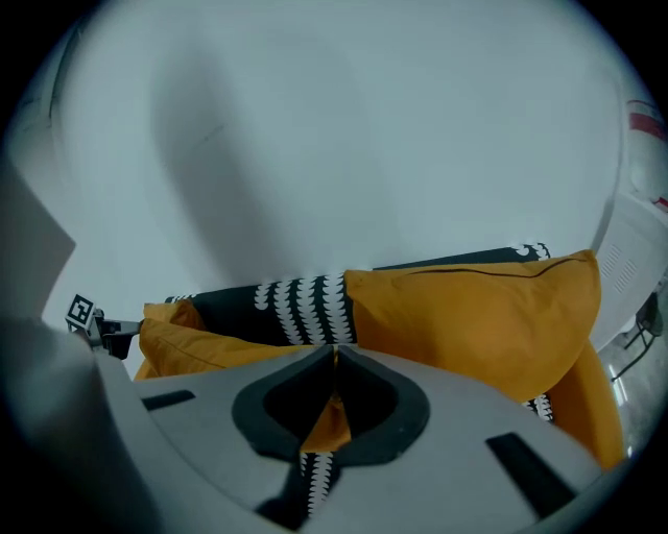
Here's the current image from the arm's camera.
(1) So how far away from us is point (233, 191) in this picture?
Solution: 27.3 cm
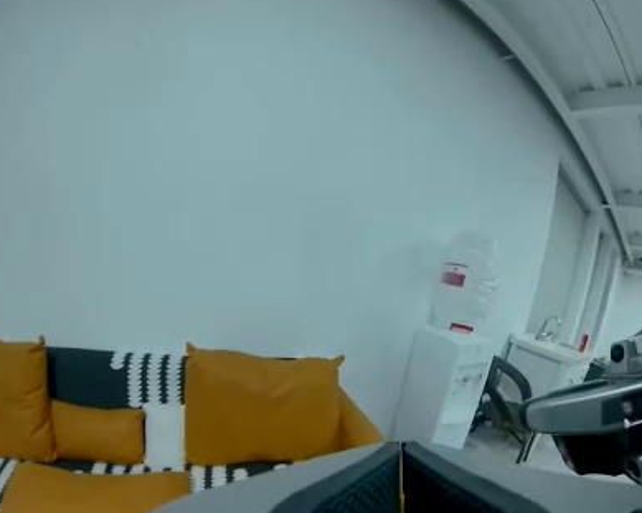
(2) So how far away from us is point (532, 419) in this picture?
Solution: 11.0 cm
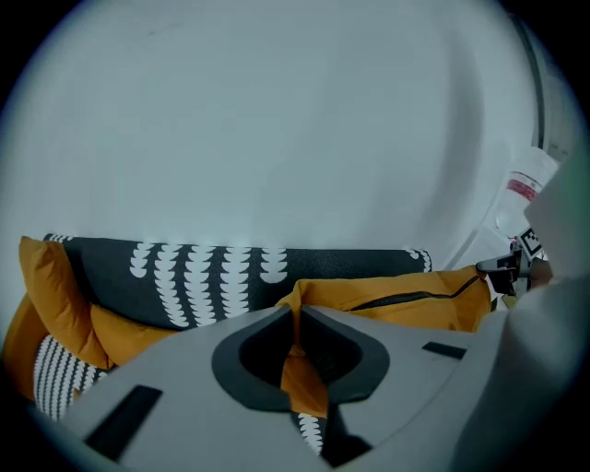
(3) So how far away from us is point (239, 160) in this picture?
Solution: 17.7 cm
